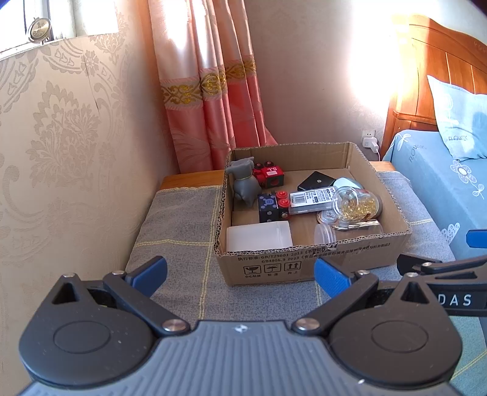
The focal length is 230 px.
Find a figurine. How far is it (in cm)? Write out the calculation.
Pixel: (247, 189)
Edges: (238, 160), (249, 207)
Size in pixels = √((249 − 238)² + (207 − 160)²) = 48 px
Actual size ≈ 7.9 cm
Depth = focal length × actual size ÷ size in pixels = 230 × 7.9 ÷ 48 = 37.9 cm
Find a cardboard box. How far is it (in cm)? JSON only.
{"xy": [337, 160], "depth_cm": 43.5}
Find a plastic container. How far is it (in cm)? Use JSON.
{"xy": [325, 234], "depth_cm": 26.2}
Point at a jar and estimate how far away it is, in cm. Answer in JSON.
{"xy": [352, 204], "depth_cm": 29.5}
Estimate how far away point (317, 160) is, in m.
0.438
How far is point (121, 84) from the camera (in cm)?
33.9
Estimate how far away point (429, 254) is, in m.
0.272
